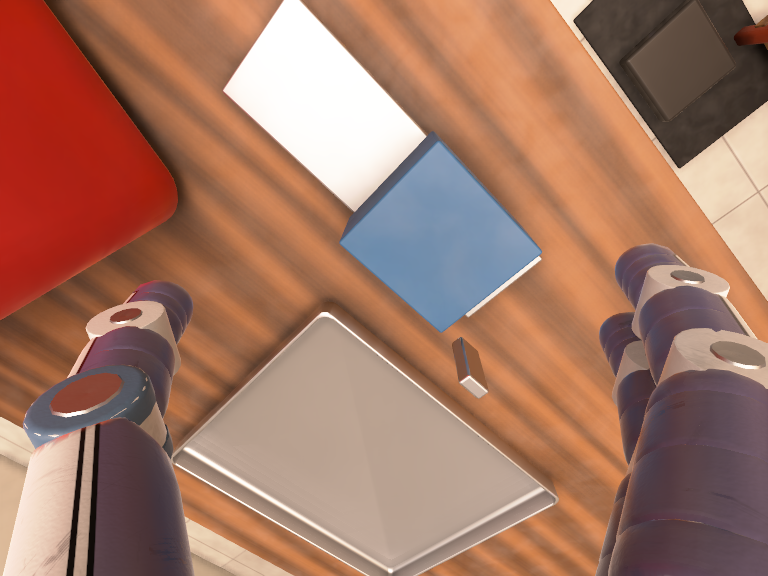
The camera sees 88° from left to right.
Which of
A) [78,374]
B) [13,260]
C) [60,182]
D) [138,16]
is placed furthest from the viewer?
[138,16]

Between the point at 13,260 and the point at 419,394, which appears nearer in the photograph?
the point at 13,260

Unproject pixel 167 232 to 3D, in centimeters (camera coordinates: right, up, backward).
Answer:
(-18.4, 4.7, -34.0)

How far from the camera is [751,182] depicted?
39.50 inches

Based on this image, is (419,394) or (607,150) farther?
(419,394)

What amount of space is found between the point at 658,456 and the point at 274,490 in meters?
0.510

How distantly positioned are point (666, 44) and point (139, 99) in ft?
3.343

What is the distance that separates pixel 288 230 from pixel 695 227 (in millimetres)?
328

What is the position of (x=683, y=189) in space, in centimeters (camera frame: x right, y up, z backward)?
(22.8, 7.5, -30.4)

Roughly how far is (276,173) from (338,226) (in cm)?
6.3

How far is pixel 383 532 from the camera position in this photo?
1.667 feet

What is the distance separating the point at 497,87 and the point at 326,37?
0.120 m

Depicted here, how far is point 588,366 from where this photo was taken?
383 mm

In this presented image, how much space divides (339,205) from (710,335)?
278 millimetres

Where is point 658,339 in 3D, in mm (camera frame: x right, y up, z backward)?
(55, -10, -80)

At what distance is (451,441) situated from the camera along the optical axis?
1.411ft

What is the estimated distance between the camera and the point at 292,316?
372 mm

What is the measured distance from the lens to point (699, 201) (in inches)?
40.56

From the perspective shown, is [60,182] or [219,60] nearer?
[60,182]

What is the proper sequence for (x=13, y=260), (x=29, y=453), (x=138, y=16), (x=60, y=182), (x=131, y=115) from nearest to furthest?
1. (x=13, y=260)
2. (x=60, y=182)
3. (x=138, y=16)
4. (x=131, y=115)
5. (x=29, y=453)

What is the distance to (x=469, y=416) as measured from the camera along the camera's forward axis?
40.5cm

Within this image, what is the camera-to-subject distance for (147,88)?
0.289 m

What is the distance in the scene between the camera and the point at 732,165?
0.987 m
